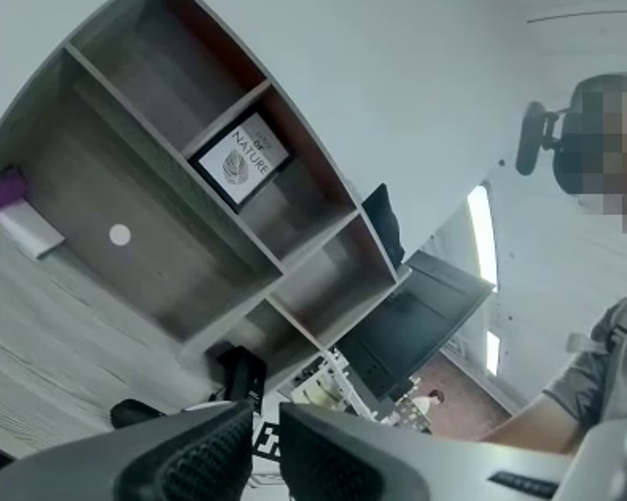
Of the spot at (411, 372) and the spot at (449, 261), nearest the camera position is the spot at (411, 372).
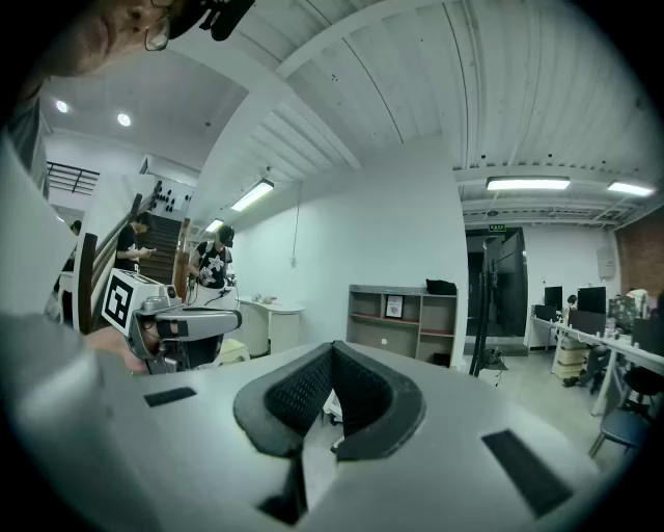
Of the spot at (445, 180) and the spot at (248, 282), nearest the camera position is the spot at (445, 180).
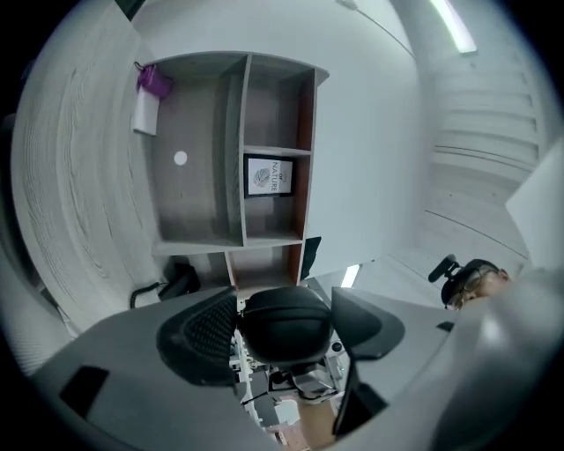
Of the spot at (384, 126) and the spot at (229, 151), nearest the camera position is the spot at (229, 151).
